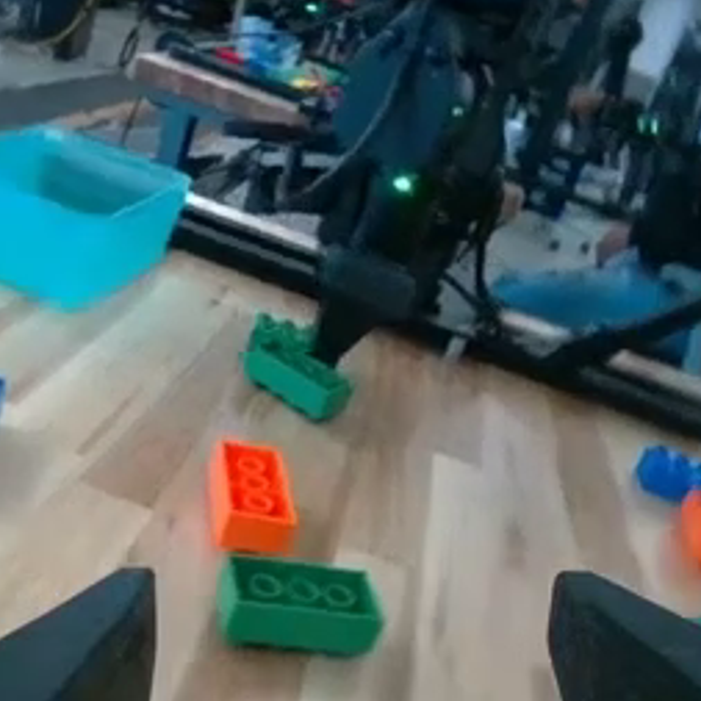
The estimate for the length of the green block at (297, 605) is 0.068 m.
